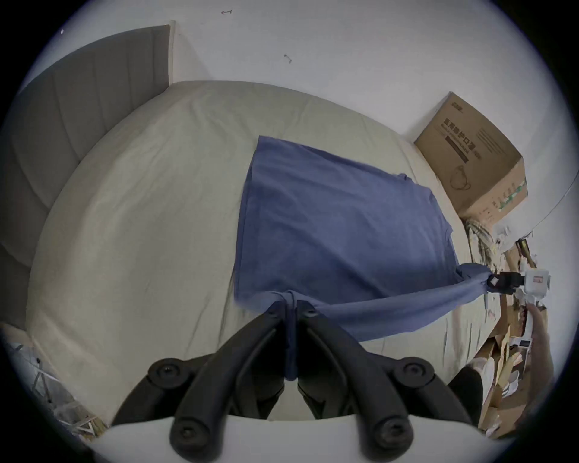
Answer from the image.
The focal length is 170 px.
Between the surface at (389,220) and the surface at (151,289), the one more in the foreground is the surface at (151,289).
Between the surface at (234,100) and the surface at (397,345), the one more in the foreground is the surface at (397,345).
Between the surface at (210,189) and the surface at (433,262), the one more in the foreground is the surface at (210,189).
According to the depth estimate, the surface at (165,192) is 23.5 centimeters from the camera.
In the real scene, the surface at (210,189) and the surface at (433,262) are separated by 51.8 centimeters, point to point.
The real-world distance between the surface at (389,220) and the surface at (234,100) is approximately 60.3 centimeters.
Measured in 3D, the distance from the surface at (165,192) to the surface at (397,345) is 47.0 centimeters.
